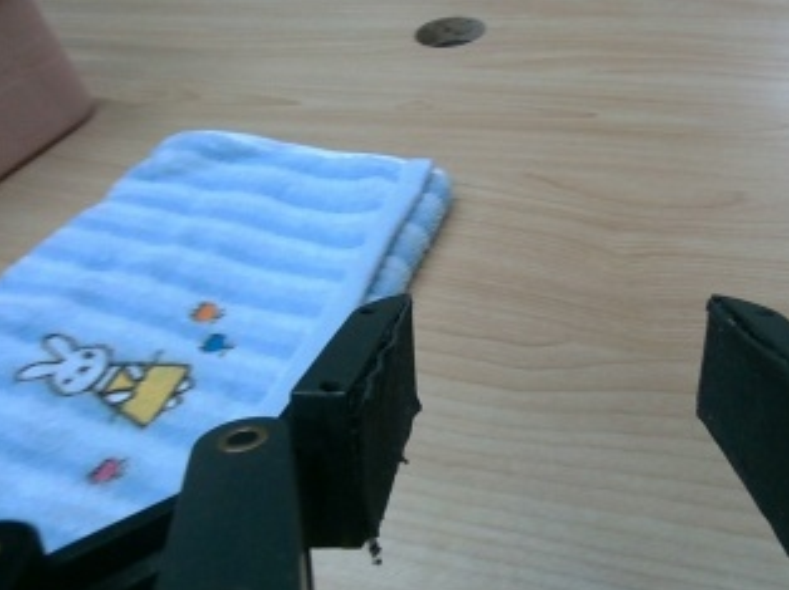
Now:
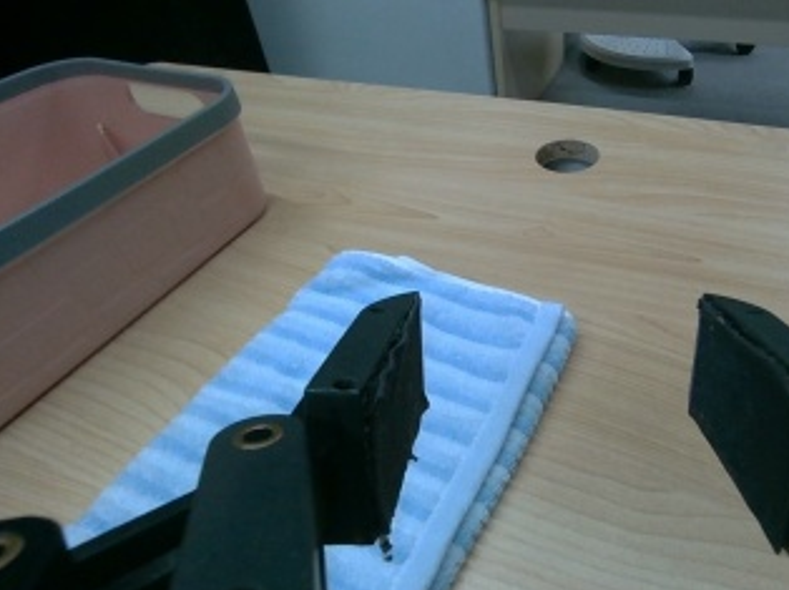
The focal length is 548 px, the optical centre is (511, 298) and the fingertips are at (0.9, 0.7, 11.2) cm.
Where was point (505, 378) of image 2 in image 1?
[362, 242]
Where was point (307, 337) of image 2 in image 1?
[122, 227]
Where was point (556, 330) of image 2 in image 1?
[424, 187]
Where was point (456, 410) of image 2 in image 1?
[302, 284]
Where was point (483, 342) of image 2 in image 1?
[340, 211]
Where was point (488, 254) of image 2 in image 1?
[356, 132]
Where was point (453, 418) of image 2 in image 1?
[299, 290]
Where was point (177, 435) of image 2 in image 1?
out of view
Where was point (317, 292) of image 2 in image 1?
[141, 180]
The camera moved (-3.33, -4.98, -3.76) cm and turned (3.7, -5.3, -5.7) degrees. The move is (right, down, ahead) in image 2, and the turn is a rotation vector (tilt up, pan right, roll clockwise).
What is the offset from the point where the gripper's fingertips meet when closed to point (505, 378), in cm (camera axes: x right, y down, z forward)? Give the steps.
Match in image 1: (362, 242)
Lens distortion: small
Corrected for the turn = (362, 242) rotated by (-3.7, 5.3, 5.7) degrees = (420, 267)
Shift in y = 267 - 378 = -111 px
Pixels from centre = 267 - 298 = -31 px
Depth = (focal length × move down - pixels from centre × move ahead) / shift = (548 × (-4.98) - (-31) × (-3.76)) / (-111) = (-2729.04 - 116.56) / (-111) = -2845.6 / (-111) = 25.6 cm
Right of the camera = (x - centre x) × depth / focal length = (505 - 511) × 25.6 / 548 = -0.3 cm
Down from the camera = (y - centre y) × depth / focal length = (378 - 298) × 25.6 / 548 = 3.7 cm
From the fingertips = (right, down, depth) - fingertips = (-0.3, 3.7, 25.6) - (0.9, 0.7, 11.2) = (-1.2, 3.0, 14.4) cm
Would the fingertips close on that exact spot? no
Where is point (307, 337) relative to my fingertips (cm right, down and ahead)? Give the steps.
Match in image 1: (122, 227)
Lens distortion: small
Corrected for the turn = (122, 227) rotated by (-3.7, 5.3, 5.7) degrees = (203, 232)
Shift in y = 232 - 337 = -105 px
Pixels from centre = 232 - 298 = -66 px
Depth = (focal length × move down - pixels from centre × move ahead) / shift = (548 × (-4.98) - (-66) × (-3.76)) / (-105) = (-2729.04 - 248.16) / (-105) = -2977.2 / (-105) = 28.4 cm
Right of the camera = (x - centre x) × depth / focal length = (307 - 511) × 28.4 / 548 = -10.6 cm
Down from the camera = (y - centre y) × depth / focal length = (337 - 298) × 28.4 / 548 = 2.0 cm
From the fingertips = (right, down, depth) - fingertips = (-10.6, 2.0, 28.4) - (0.9, 0.7, 11.2) = (-11.5, 1.3, 17.2) cm
Would the fingertips close on that exact spot? no
